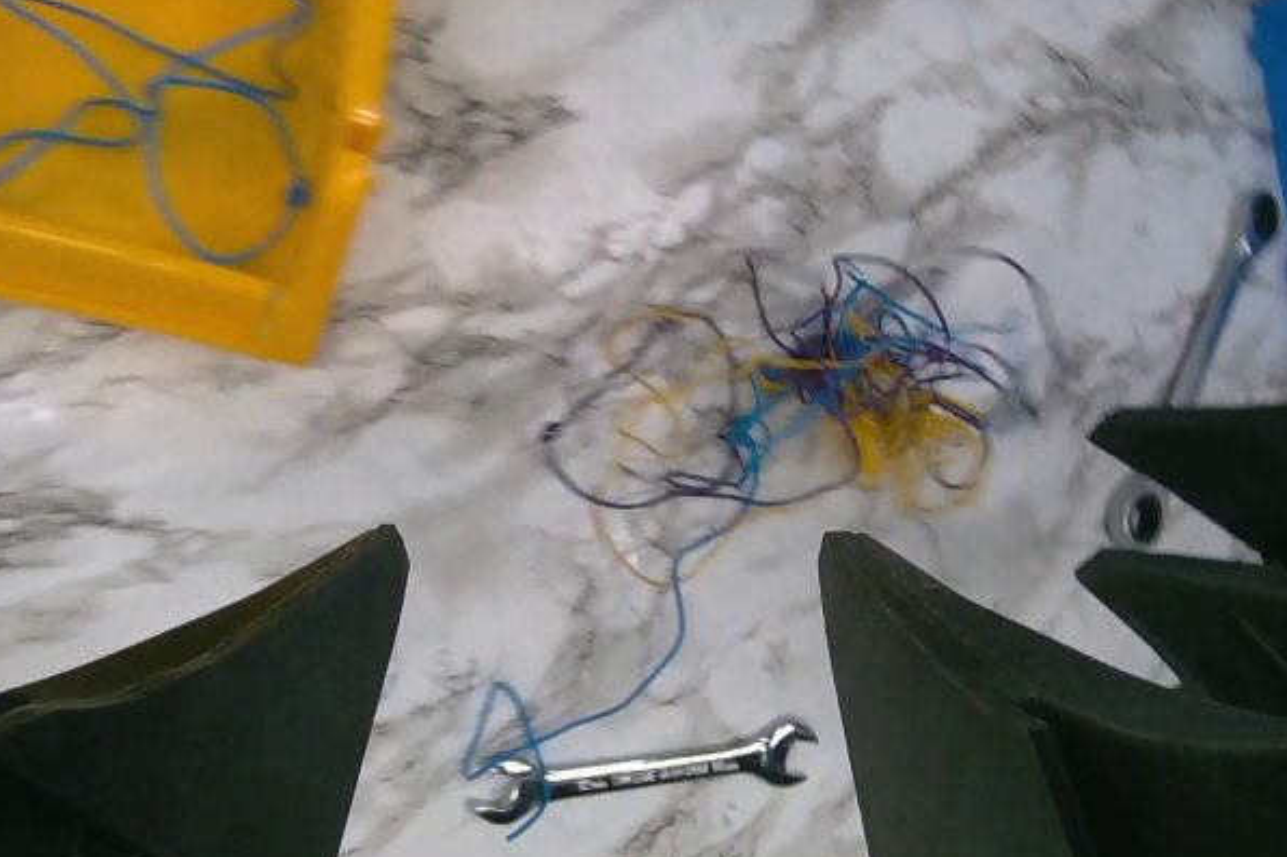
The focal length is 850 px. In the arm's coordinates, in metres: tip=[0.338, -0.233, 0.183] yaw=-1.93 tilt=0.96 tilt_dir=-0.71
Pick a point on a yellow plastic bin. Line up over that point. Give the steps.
Yellow plastic bin: pixel (74, 234)
Going straight down, the gripper lands at: (429, 505)
Gap right in the picture: about -0.098 m
Gap up in the picture: about 0.073 m
Picture right, in the arm's axes = (cos(yaw), sin(yaw)) = (cos(-1.93), sin(-1.93)) = (-0.352, -0.936)
Picture up, in the arm's axes = (-sin(yaw), cos(yaw)) = (0.936, -0.352)
Move = gap right * picture right + gap up * picture up = -0.098 * (-0.352, -0.936) + 0.073 * (0.936, -0.352) = (0.103, 0.066) m
New position = tip + move = (0.338, -0.233) + (0.103, 0.066) = (0.441, -0.167) m
Distance to move = sqrt(0.103^2 + 0.066^2) = 0.122 m
Lined up to begin with (within 0.02 m)? 0.122 >= 0.02, so no
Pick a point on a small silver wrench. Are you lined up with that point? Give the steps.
Small silver wrench: pixel (761, 752)
Going straight down, the gripper lands at: (429, 505)
Gap right in the picture: about 0.138 m
Gap up in the picture: about -0.108 m
Picture right, in the arm's axes = (cos(yaw), sin(yaw)) = (cos(-1.93), sin(-1.93)) = (-0.352, -0.936)
Picture up, in the arm's axes = (-sin(yaw), cos(yaw)) = (0.936, -0.352)
Move = gap right * picture right + gap up * picture up = 0.138 * (-0.352, -0.936) + (-0.108) * (0.936, -0.352) = (-0.150, -0.091) m
New position = tip + move = (0.338, -0.233) + (-0.150, -0.091) = (0.188, -0.324) m
Distance to move = sqrt((-0.150)^2 + (-0.091)^2) = 0.175 m
Lined up (within 0.02 m)? 0.175 >= 0.02, so no
